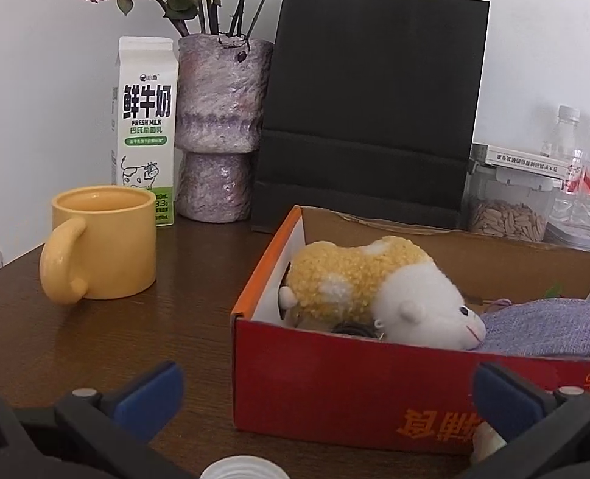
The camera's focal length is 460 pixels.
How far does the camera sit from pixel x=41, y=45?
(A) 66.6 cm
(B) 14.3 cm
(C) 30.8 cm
A
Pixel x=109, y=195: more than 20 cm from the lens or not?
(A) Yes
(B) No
A
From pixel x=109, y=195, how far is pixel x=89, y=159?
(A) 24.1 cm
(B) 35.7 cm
B
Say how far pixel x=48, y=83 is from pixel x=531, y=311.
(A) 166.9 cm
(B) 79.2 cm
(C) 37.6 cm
B
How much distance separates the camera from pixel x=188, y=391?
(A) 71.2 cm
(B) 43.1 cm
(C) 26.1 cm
C
